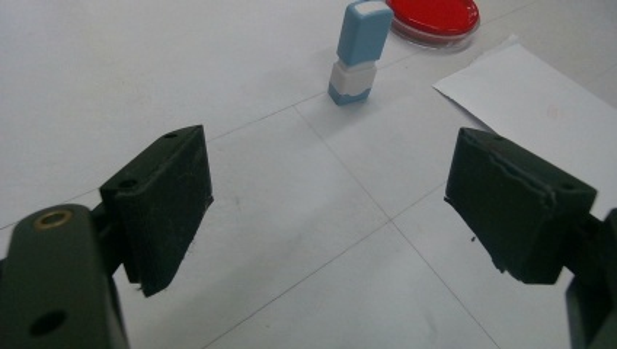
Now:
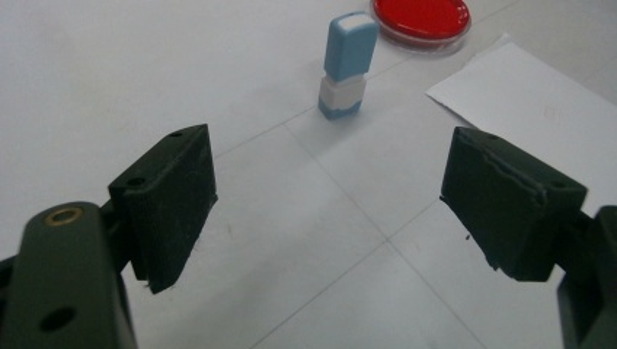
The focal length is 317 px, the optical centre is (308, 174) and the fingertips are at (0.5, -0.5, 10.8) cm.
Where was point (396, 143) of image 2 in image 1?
[403, 131]
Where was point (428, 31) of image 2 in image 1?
[438, 27]
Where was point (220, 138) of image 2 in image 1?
[230, 116]
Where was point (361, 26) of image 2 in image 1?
[377, 12]
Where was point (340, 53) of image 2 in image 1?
[354, 38]
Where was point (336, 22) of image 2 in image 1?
[353, 6]
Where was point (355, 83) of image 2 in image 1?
[366, 70]
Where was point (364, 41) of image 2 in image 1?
[378, 27]
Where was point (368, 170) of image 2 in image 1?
[375, 155]
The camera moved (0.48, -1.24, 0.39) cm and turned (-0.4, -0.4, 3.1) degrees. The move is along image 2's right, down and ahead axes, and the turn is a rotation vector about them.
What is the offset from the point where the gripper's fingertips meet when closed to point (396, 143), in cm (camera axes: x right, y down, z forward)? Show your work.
Same point in image 1: (403, 131)
Lens distortion: small
Without the rotation = (403, 131) rotated by (0.4, 0.4, -3.1) degrees = (403, 123)
Disparity in y = 123 - 143 = -20 px
Pixels from centre = 123 - 174 = -51 px
Depth = (focal length · move down - pixels from centre · move ahead) / disparity = (317 · (-1.24) - (-51) · 0.39) / (-20) = (-393.08 - (-19.89)) / (-20) = -373.19 / (-20) = 18.7 cm
Right of the camera = (x - centre x) · depth / focal length = (396 - 308) · 18.7 / 317 = 5.2 cm
Down from the camera = (y - centre y) · depth / focal length = (143 - 174) · 18.7 / 317 = -1.8 cm
Offset = (right, down, depth) - fingertips = (5.2, -1.8, 18.7) - (0.5, -0.5, 10.8) = (4.7, -1.3, 7.9) cm
Between the fingers? no
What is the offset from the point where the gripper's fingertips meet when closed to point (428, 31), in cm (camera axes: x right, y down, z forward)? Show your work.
Same point in image 1: (438, 27)
Lens distortion: small
Without the rotation = (438, 27) rotated by (0.4, 0.4, -3.1) degrees = (433, 17)
Disparity in y = 17 - 31 = -14 px
Pixels from centre = 17 - 174 = -157 px
Depth = (focal length · move down - pixels from centre · move ahead) / disparity = (317 · (-1.24) - (-157) · 0.39) / (-14) = (-393.08 - (-61.23)) / (-14) = -331.85 / (-14) = 23.7 cm
Right of the camera = (x - centre x) · depth / focal length = (428 - 308) · 23.7 / 317 = 9.0 cm
Down from the camera = (y - centre y) · depth / focal length = (31 - 174) · 23.7 / 317 = -10.7 cm
Offset = (right, down, depth) - fingertips = (9.0, -10.7, 23.7) - (0.5, -0.5, 10.8) = (8.5, -10.2, 12.9) cm
Between the fingers? no
